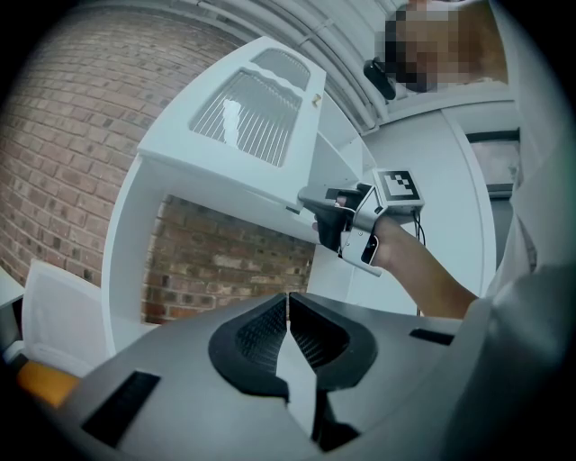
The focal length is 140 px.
> how far away is the door located at (247, 118) from the camera in this shot
Use a full sentence.
Seen from the camera, the door located at (247, 118) lies at a depth of 23.9 centimeters.
> Tell me the distance from the camera to point (178, 217). Tell me briefly.
The distance from the camera to point (178, 217) is 40.2 centimeters.
> What's the distance from my viewpoint to point (214, 129)? Use a full sentence.
Relative to the camera, point (214, 129) sits at a depth of 19.9 centimeters.
> Is point (220, 246) set back farther from the camera than point (339, 319)? Return a boolean.
true
